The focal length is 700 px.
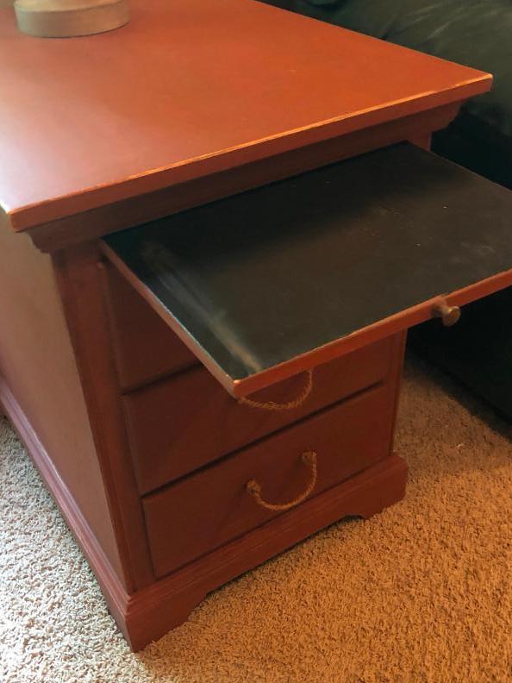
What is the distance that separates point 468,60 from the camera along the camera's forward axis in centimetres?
98

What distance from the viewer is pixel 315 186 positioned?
28.8 inches

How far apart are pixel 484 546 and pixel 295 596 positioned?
0.30 meters

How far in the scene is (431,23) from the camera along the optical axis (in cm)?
105

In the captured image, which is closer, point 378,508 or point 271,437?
point 271,437

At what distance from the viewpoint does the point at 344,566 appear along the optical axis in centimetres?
104

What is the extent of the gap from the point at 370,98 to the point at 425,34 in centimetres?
40

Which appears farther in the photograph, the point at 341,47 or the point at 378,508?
the point at 378,508

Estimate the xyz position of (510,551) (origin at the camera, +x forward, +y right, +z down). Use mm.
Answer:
(1060, 382, 316)

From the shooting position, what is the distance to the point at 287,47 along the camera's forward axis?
861 millimetres

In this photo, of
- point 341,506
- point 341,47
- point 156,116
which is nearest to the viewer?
point 156,116

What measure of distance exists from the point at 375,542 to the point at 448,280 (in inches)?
23.6

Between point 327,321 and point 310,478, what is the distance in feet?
1.65

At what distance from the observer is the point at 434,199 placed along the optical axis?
71 centimetres

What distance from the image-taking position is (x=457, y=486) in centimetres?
116

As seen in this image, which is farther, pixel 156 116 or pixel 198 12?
pixel 198 12

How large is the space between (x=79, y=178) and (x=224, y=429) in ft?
1.24

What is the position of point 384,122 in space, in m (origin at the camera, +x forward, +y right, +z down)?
(0.73, 0.13, -0.23)

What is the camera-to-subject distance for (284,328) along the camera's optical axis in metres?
0.54

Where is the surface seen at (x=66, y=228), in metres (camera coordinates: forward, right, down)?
(0.60, -0.16, -0.10)

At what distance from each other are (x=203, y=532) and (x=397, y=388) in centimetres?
34

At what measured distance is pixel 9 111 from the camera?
71cm

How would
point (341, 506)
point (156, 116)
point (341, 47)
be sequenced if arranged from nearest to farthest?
point (156, 116) < point (341, 47) < point (341, 506)
